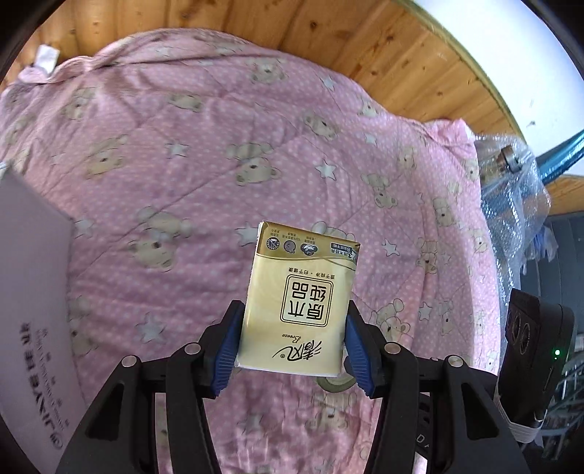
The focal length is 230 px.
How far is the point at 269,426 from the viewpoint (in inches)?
6.54

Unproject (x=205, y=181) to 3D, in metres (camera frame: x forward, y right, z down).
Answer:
(0.206, -0.087, -0.066)

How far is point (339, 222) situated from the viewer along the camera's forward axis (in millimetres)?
251

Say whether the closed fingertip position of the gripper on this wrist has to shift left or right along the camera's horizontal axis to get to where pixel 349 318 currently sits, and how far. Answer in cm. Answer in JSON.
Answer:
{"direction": "right", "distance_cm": 2.8}

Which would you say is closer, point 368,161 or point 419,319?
point 419,319

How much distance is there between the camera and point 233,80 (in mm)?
228

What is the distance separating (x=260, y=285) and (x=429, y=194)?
1.185 ft

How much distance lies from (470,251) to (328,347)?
0.43 meters

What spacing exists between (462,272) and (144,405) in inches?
17.94

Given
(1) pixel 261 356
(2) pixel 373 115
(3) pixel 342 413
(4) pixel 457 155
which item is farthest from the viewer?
(4) pixel 457 155

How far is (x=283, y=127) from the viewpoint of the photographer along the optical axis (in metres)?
0.25

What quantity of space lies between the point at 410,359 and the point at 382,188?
0.884ft

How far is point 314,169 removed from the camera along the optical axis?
255 millimetres

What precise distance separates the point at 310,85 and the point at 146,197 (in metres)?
0.26

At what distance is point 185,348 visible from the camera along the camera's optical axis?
0.242 ft

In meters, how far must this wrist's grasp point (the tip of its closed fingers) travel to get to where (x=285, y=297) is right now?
0.03

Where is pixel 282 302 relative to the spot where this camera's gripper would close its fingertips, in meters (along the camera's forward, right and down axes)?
(-0.030, -0.004, -0.009)

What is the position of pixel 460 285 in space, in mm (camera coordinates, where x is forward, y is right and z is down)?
(313, 302, 70)

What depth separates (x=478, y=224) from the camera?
380mm

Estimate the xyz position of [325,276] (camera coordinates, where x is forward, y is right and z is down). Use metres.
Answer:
(0.105, 0.016, 0.014)

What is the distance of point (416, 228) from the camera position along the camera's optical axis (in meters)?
0.30

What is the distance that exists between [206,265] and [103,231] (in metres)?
0.11

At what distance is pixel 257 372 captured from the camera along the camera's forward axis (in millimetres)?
180

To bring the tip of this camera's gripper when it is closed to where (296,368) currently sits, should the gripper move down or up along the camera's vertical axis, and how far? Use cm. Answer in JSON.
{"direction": "down", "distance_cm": 2.4}

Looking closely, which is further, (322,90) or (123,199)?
(322,90)

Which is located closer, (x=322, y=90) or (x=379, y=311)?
(x=379, y=311)

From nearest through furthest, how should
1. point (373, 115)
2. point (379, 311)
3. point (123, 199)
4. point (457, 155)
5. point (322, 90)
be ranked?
1. point (123, 199)
2. point (379, 311)
3. point (322, 90)
4. point (373, 115)
5. point (457, 155)
